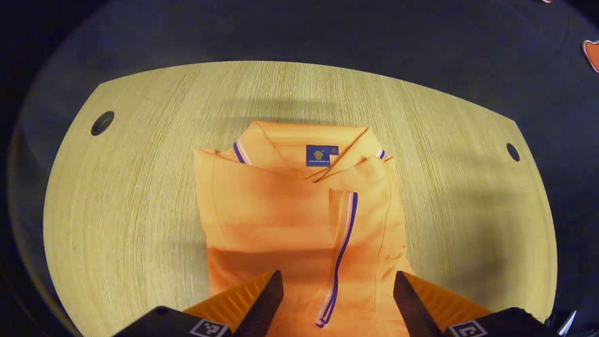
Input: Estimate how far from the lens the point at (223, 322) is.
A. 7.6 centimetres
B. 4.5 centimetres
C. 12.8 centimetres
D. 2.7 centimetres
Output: A. 7.6 centimetres
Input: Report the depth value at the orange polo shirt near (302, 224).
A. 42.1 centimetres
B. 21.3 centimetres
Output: B. 21.3 centimetres
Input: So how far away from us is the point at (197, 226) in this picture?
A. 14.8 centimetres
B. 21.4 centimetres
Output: B. 21.4 centimetres
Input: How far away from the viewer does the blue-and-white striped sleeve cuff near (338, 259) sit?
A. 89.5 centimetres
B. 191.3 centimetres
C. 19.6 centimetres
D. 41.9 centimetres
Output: C. 19.6 centimetres
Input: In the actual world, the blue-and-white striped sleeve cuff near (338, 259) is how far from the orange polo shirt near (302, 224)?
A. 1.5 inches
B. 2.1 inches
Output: B. 2.1 inches
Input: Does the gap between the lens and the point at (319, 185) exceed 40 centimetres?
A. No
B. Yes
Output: A. No
